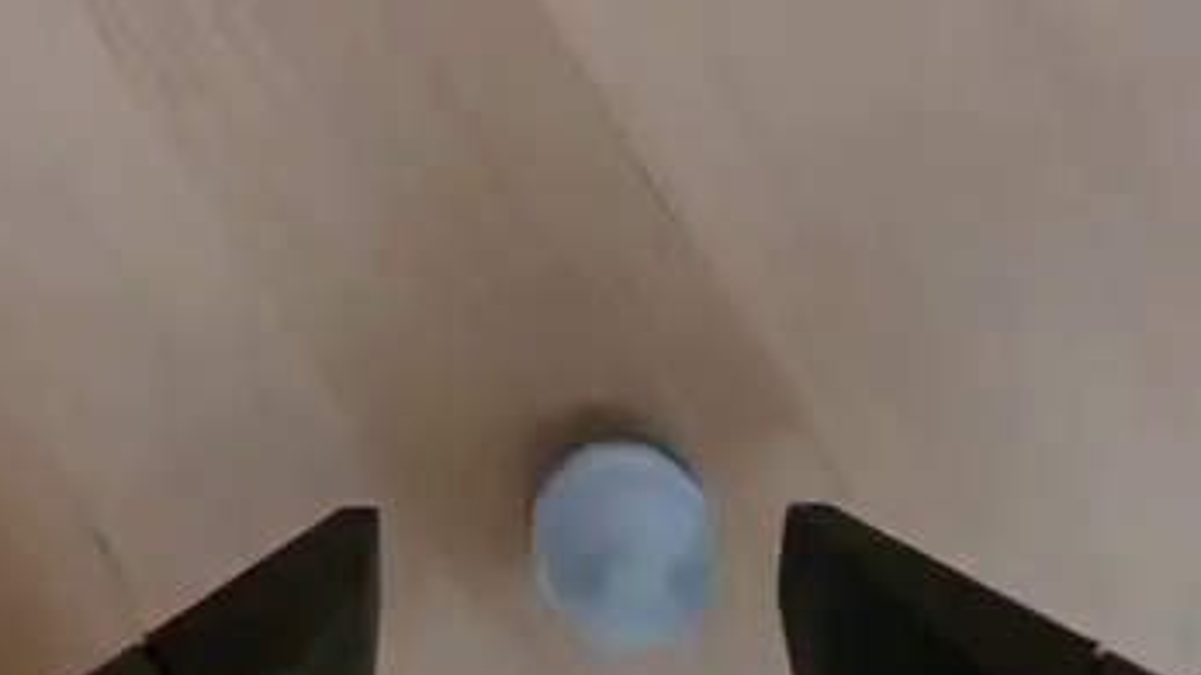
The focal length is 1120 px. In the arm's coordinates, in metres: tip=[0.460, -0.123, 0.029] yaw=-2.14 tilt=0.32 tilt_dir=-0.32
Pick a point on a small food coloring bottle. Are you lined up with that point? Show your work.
Small food coloring bottle: at (624, 545)
Where the gripper would land: (594, 530)
Offset right in the picture ≈ 0.003 m
Offset up in the picture ≈ -0.001 m
Picture right, in the arm's axes = (cos(yaw), sin(yaw)) = (cos(-2.14), sin(-2.14)) = (-0.539, -0.842)
Picture up, in the arm's axes = (-sin(yaw), cos(yaw)) = (0.842, -0.539)
Move = offset right · picture right + offset up · picture up = 0.003 · (-0.539, -0.842) + (-0.001) · (0.842, -0.539) = (-0.002, -0.002) m
Target = tip + move = (0.460, -0.123) + (-0.002, -0.002) = (0.458, -0.125) m
Length of the move = √((-0.002)² + (-0.002)²) = 0.003 m
Lined up (within 0.02 m)? 0.003 < 0.02, so yes
